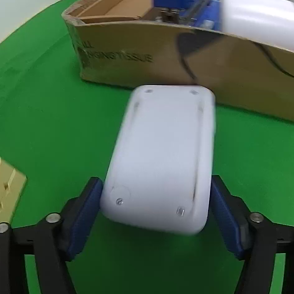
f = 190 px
The width across the white case at pixel (161, 158) works out to 5.8 cm.
In this image, the depth of the white case at pixel (161, 158) is roughly 10.7 cm.
